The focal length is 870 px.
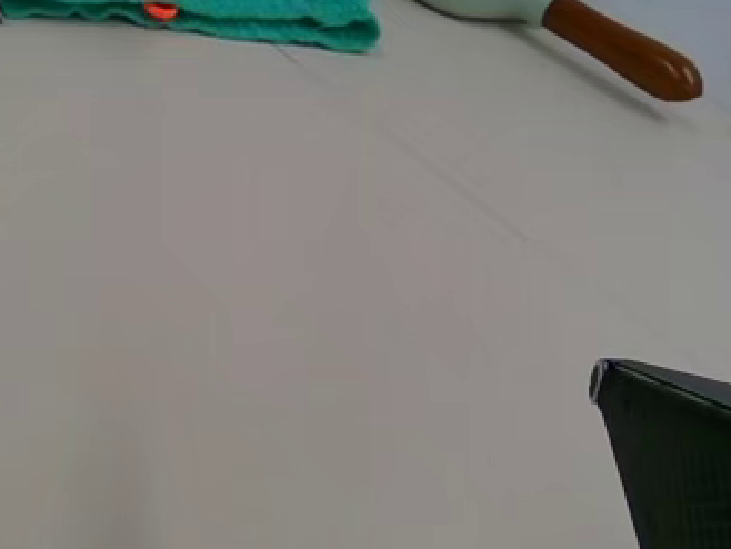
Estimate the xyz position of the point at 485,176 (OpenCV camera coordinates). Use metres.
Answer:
(0.056, -0.046, 0.431)

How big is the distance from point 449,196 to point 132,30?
0.616ft

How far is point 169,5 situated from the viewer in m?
0.448

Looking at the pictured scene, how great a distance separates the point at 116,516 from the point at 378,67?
0.384 meters

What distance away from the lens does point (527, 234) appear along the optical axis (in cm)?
38.8

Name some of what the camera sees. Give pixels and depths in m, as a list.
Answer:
- small orange tag (161, 10): 0.444 m

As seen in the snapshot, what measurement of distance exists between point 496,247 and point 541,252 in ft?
0.073

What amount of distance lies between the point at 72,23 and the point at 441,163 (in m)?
0.194

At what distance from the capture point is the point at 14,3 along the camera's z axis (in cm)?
39.9

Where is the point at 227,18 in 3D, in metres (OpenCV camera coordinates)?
(-0.076, -0.139, 0.478)

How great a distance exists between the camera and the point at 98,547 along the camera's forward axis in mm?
177

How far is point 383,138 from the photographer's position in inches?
16.87

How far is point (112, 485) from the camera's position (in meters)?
0.192

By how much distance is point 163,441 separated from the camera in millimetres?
208

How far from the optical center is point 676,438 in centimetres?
8.7
